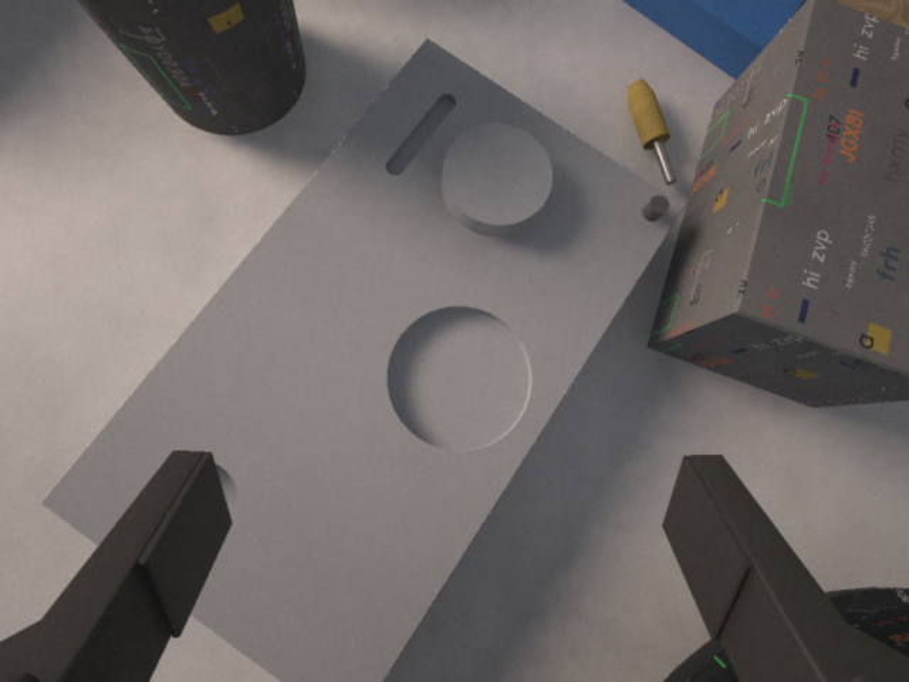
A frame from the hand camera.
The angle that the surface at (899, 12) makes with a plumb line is 0°.
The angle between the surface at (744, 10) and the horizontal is 0°.
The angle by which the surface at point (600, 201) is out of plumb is 90°.
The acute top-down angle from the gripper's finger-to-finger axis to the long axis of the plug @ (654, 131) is 75°.
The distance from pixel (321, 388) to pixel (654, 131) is 6 in.
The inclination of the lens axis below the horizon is 79°.
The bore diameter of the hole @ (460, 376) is 2 in.
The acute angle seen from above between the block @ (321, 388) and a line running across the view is 56°.
